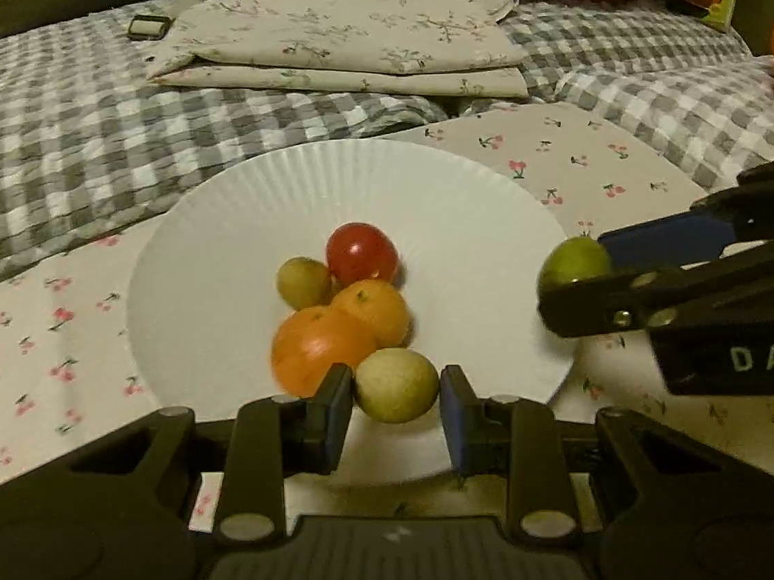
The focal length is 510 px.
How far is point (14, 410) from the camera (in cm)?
19.5
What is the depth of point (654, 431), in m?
0.085
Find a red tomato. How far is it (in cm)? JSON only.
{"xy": [363, 251], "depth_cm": 24.3}
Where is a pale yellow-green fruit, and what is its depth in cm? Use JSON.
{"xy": [398, 385], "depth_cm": 14.4}
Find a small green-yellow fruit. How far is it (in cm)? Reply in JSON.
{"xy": [304, 281], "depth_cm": 24.0}
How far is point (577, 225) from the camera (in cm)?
29.9
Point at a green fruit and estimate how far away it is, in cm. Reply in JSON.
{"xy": [575, 260], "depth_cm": 16.4}
